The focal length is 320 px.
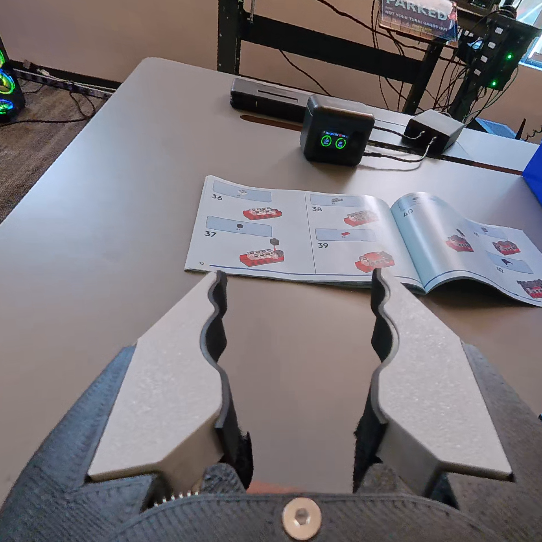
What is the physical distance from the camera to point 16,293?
0.206 metres

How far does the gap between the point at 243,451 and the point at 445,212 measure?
291 mm

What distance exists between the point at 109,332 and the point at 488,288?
313 millimetres

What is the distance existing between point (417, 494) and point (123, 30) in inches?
113.11

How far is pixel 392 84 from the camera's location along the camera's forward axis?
7.706 ft

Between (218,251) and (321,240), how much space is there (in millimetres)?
91

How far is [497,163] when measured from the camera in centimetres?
52.2

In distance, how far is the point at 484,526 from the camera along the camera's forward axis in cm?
4.5

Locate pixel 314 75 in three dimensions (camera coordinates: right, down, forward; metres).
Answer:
(0.324, -1.339, 2.351)

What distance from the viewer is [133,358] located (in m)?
0.088

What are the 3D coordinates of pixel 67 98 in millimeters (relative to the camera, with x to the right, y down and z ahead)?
(-1323, -1115, 2383)

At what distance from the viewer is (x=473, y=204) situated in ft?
1.306

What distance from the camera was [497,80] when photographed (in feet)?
4.079

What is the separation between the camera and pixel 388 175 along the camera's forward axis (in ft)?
1.362

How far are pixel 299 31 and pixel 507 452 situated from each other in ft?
7.530

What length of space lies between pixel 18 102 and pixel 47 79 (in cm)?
44.4

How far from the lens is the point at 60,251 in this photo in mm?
236

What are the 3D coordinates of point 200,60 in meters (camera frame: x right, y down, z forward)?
(-0.453, -1.392, 2.365)
